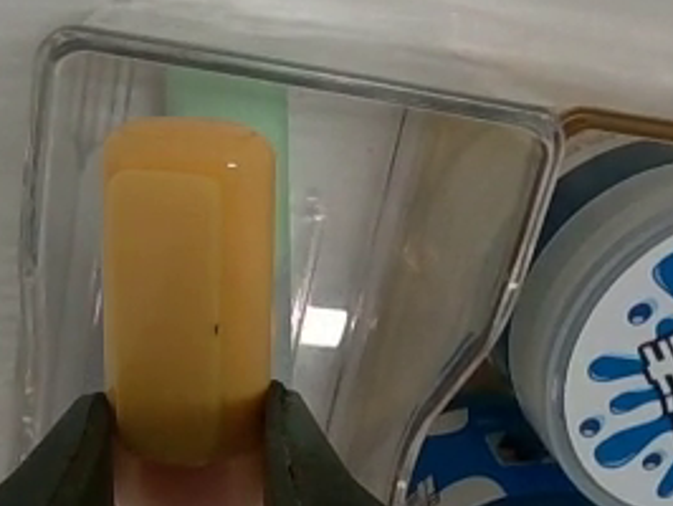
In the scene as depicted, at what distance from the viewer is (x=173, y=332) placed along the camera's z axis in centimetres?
13.5

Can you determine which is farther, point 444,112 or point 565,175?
point 444,112

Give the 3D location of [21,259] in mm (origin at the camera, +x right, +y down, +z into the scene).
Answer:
(-70, 1, 217)

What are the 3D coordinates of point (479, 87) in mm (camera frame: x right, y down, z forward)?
(31, -36, 224)

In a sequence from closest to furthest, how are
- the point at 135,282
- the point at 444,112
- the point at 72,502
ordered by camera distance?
the point at 72,502, the point at 135,282, the point at 444,112

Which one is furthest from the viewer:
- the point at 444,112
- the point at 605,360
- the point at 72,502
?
the point at 444,112

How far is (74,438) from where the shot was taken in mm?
118

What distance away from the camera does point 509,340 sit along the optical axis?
0.599ft

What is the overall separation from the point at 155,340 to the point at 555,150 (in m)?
0.067

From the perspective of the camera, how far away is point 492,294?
17.3 centimetres

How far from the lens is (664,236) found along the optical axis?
161 mm

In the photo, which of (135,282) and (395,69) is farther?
(395,69)

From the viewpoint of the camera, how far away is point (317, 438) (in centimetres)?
12.0

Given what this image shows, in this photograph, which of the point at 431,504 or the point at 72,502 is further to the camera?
the point at 431,504

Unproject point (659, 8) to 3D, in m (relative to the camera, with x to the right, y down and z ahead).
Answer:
(0.069, -0.053, 0.227)

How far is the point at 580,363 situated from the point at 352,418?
0.273 ft

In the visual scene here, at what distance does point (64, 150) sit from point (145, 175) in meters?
0.089

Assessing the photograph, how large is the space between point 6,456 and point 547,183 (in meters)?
0.149

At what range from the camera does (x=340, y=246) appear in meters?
0.228

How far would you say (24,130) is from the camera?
206mm

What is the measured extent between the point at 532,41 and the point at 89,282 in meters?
0.111

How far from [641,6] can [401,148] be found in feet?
0.198

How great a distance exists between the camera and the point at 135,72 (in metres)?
0.207
